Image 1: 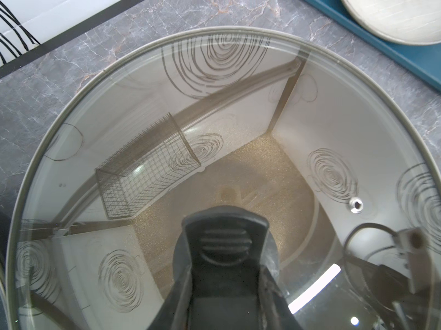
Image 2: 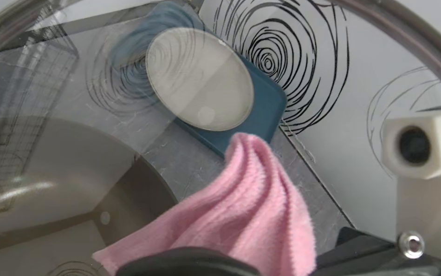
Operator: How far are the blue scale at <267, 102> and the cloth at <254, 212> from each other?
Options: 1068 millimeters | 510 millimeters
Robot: 510 millimeters
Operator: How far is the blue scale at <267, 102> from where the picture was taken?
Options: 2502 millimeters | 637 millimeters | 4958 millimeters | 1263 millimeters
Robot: 637 millimeters
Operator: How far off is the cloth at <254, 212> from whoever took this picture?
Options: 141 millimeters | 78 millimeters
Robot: 141 millimeters
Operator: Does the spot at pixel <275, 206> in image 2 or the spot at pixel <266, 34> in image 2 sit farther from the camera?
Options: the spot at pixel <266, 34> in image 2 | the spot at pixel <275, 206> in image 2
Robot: the spot at pixel <266, 34> in image 2
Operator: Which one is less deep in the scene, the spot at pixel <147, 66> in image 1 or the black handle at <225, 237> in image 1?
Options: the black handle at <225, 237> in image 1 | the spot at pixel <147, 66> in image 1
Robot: the black handle at <225, 237> in image 1
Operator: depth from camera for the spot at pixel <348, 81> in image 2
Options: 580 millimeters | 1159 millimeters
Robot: 580 millimeters
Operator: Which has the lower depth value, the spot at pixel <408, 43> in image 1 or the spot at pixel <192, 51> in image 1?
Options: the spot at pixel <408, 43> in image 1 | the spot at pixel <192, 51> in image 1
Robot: the spot at pixel <192, 51> in image 1
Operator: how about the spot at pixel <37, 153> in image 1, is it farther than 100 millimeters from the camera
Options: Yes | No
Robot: Yes
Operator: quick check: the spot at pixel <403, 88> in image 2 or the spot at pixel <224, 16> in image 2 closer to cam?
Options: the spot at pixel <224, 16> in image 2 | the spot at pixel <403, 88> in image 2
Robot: the spot at pixel <403, 88> in image 2
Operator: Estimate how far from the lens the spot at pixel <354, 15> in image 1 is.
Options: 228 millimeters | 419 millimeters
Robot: 228 millimeters
